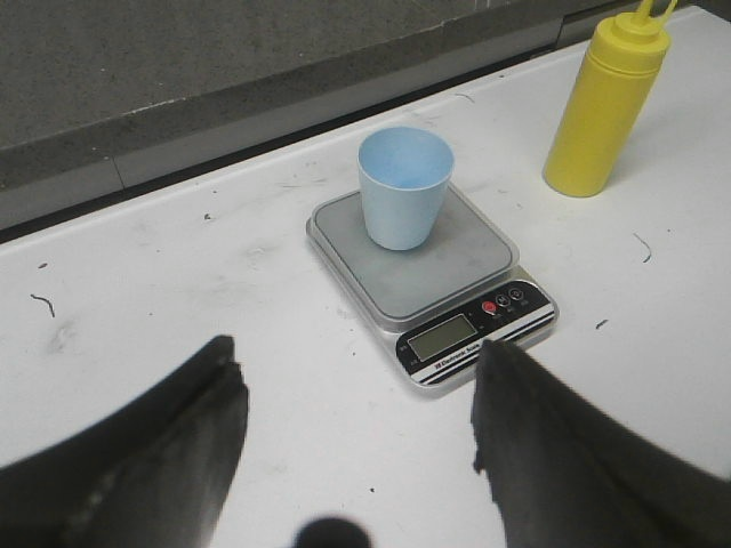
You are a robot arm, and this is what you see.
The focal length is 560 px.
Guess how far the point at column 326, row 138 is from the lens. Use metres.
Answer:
0.628 m
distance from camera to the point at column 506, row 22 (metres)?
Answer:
0.675 m
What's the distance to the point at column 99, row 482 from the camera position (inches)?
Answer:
2.6 in
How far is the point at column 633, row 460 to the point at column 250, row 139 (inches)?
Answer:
22.2 in
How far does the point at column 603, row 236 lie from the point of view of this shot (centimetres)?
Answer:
54.4 cm
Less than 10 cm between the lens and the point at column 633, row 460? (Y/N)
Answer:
Y
